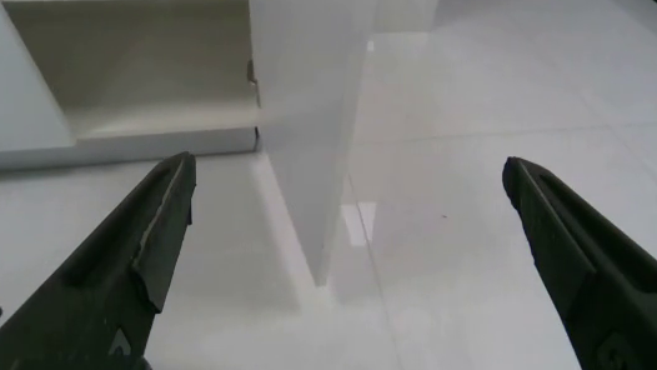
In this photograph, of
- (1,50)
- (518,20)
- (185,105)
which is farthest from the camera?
(518,20)

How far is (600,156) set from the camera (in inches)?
37.05

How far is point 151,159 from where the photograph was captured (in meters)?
0.846

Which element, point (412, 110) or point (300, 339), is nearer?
point (300, 339)

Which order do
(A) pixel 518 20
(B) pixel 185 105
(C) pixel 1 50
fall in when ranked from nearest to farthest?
1. (C) pixel 1 50
2. (B) pixel 185 105
3. (A) pixel 518 20

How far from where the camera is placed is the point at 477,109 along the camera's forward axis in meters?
1.013

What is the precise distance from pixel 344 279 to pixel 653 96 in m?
1.012

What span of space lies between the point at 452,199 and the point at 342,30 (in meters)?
0.552

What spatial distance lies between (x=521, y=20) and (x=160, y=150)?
1.155 meters

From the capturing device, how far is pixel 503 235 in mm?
794

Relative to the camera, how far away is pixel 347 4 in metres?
0.353

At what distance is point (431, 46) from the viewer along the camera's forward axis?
45.74 inches

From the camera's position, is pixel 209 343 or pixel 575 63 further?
pixel 575 63

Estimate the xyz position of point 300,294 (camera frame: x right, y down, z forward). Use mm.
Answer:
(-49, 187, 697)

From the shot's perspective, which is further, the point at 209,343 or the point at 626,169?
the point at 626,169

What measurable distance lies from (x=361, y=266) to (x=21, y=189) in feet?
2.234

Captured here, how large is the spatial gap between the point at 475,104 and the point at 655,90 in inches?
20.95

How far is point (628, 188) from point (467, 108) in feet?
1.274

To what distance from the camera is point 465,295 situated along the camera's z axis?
2.345 ft

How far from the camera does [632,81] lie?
3.690ft

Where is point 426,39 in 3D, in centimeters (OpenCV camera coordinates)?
(28.5, -42.6, 118.2)

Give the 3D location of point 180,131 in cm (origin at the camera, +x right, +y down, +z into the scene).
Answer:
(-31.2, -11.2, 84.3)

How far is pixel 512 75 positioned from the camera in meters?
1.107
